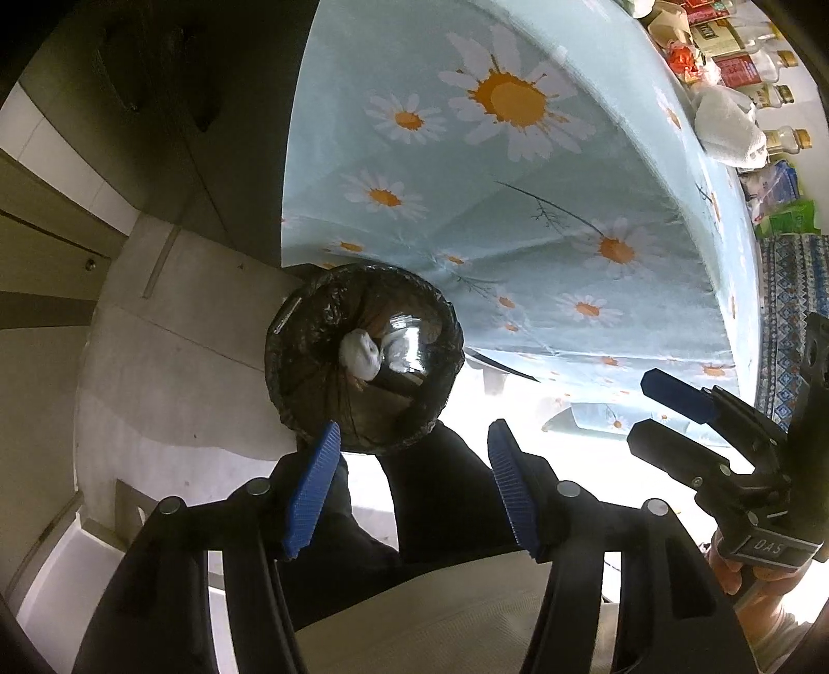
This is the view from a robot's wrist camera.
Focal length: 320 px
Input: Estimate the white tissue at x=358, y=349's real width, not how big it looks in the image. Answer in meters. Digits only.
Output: 0.073
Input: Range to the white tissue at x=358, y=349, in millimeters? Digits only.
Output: 458
